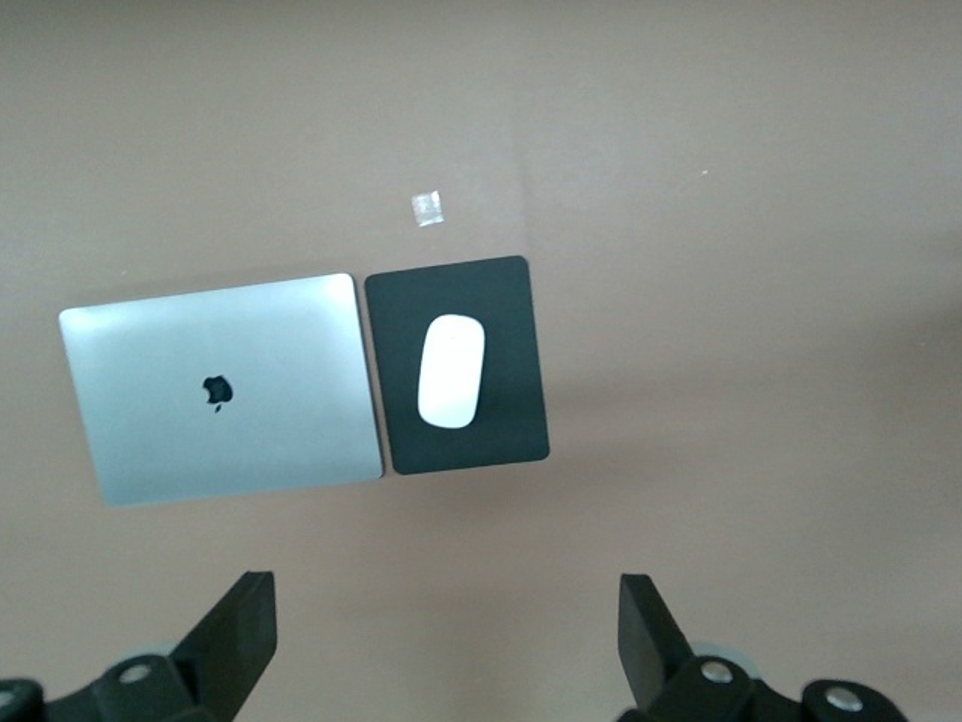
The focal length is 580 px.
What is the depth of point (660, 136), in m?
0.543
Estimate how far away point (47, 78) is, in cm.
55.4
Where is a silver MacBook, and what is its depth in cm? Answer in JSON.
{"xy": [229, 390], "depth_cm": 59.0}
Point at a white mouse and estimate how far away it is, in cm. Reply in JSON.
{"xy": [453, 360], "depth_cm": 57.9}
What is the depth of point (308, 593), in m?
0.633
